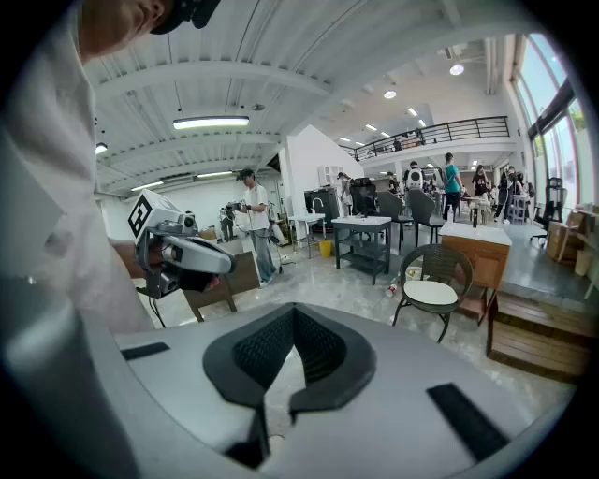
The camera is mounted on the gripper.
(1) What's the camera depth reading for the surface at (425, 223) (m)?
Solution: 1.31 meters.
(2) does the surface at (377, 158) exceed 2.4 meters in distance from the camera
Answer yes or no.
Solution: Yes.
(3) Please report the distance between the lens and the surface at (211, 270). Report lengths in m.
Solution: 0.17 meters.
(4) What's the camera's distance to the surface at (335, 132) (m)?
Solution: 5.18 meters.
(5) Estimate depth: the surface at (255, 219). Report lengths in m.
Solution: 1.84 meters.
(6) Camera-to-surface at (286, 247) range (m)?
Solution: 3.60 meters.
